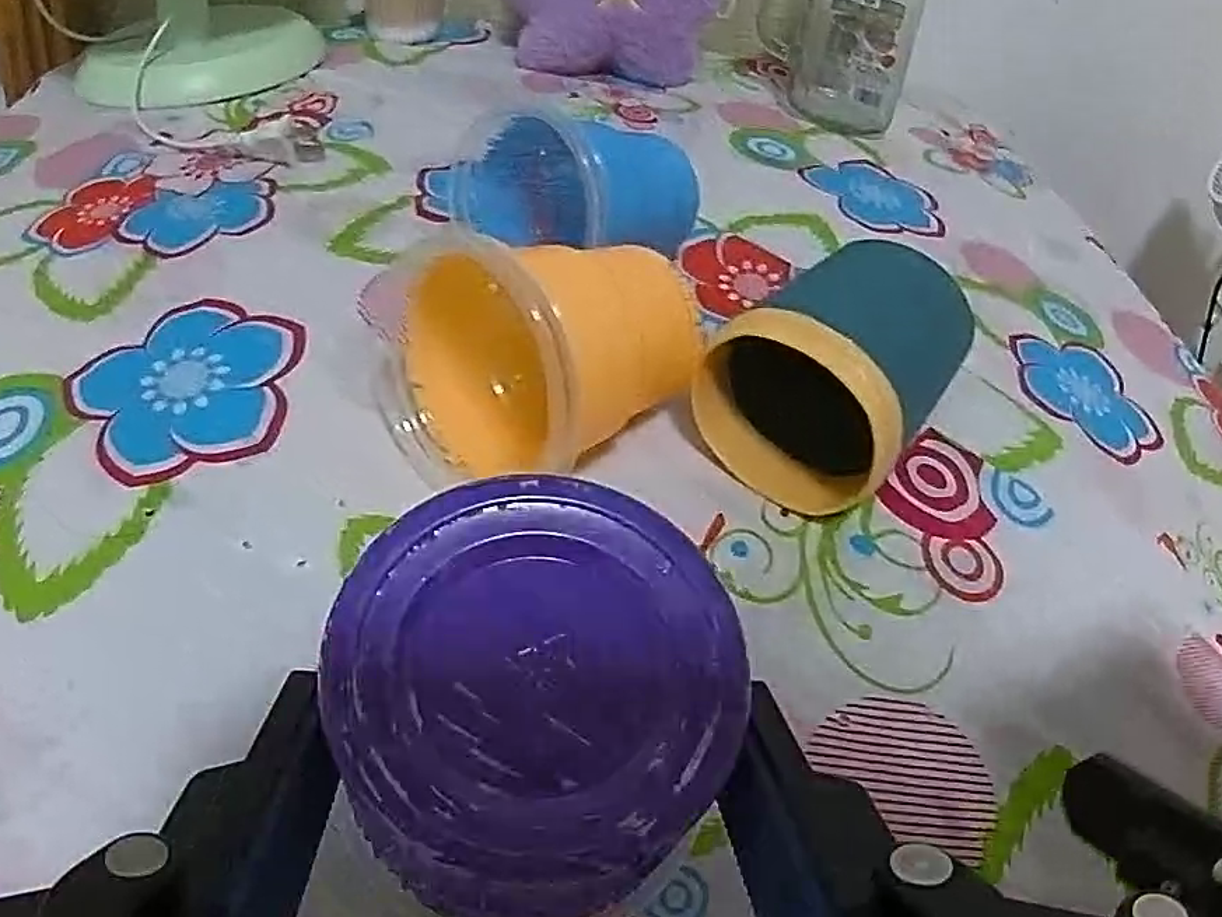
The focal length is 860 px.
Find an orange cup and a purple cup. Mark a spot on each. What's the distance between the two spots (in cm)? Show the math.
Orange cup: pixel (562, 347), depth ≈ 21.0 cm
Purple cup: pixel (529, 669), depth ≈ 9.9 cm
Offset in the image plane ≈ 5.4 cm
Depth offset = 21.0 − 9.9 = 11.1 cm
Straight-line distance = √(offset in the image plane² + depth offset²) = √(5.4² + 11.1²) = 12.3 cm
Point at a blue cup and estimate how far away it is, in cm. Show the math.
Position in the image: (538, 177)
Edges: (456, 171), (698, 189)
Span in the image = √((698 − 456)² + (189 − 171)²) = 243 px
True span ≈ 9.7 cm
Depth = focal length × true span / span in the image = 860 × 9.7 / 243 = 34.3 cm
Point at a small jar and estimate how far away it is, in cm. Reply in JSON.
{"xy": [864, 0], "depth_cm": 44.5}
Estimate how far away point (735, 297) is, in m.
0.343
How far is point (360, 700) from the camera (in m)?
0.098
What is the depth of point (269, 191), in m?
0.381
